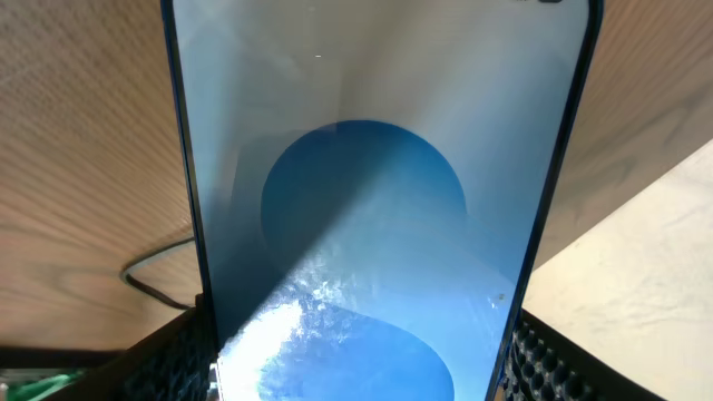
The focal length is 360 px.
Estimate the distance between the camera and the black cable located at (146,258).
About 0.263 meters.
